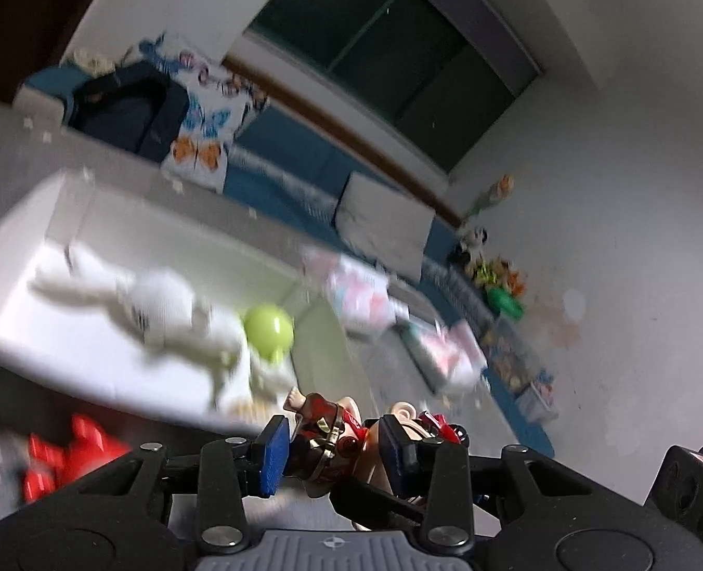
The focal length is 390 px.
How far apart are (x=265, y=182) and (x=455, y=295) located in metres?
1.347

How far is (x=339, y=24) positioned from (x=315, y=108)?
2.413 ft

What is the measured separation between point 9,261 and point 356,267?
37.5 cm

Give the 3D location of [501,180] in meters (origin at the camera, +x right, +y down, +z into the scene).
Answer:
(1.084, -0.785, 2.596)

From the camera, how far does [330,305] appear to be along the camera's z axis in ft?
1.252

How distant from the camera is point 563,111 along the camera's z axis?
2.502 m

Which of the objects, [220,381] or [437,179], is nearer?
[220,381]

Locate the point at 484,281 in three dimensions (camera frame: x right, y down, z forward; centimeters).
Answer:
(86.9, -3.9, 242.5)

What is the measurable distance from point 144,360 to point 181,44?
5.494ft

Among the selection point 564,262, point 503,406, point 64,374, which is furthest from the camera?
point 564,262

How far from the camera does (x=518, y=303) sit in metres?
2.304

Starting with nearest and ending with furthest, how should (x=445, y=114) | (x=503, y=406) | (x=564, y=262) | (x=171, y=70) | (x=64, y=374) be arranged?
(x=64, y=374) → (x=171, y=70) → (x=503, y=406) → (x=564, y=262) → (x=445, y=114)

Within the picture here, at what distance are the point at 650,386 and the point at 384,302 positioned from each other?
6.339ft

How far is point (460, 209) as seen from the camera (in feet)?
9.662

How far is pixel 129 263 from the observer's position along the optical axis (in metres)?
0.305

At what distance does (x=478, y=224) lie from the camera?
109.00 inches

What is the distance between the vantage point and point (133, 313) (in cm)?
25.3

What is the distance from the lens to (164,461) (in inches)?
3.21

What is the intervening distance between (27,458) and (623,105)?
3.313 metres

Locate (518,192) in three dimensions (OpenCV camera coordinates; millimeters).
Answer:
(1219, -704, 2598)

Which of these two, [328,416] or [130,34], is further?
[130,34]

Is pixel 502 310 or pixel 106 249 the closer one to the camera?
pixel 106 249

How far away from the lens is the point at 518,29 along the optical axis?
2.428m
